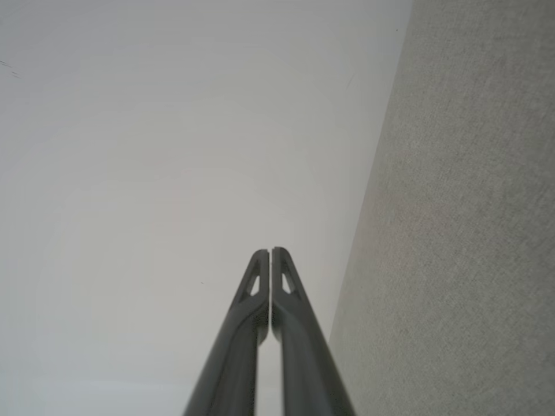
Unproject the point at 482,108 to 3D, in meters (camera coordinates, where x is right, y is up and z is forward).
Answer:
(0.134, 0.065, 0.189)

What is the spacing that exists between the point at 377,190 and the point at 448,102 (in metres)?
0.154

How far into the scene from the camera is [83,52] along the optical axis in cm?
40.1

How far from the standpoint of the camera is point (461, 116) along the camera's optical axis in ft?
0.689

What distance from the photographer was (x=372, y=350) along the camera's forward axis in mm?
357

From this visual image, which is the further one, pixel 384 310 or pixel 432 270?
pixel 384 310

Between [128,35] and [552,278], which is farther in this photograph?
[128,35]

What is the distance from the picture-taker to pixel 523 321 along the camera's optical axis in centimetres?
15.6

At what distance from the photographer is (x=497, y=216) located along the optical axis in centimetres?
17.4

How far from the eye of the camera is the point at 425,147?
0.256 meters

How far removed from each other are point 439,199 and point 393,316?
0.139m

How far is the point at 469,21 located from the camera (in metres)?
0.206

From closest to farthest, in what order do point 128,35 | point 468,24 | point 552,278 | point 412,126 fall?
1. point 552,278
2. point 468,24
3. point 412,126
4. point 128,35

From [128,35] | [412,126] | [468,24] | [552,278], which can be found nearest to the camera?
[552,278]

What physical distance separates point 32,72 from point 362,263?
57.5cm

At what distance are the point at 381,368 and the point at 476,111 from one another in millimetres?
282

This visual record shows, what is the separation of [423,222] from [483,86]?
11.2cm

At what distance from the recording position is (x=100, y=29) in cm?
39.2

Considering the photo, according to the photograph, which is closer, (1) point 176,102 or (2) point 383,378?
(2) point 383,378

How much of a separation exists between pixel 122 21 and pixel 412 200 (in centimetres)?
45.6

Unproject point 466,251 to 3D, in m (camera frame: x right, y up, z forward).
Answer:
(0.129, -0.029, 0.199)

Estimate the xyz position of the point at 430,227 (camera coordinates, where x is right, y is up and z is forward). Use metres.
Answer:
(0.126, -0.016, 0.241)

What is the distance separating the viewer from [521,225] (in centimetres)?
15.9
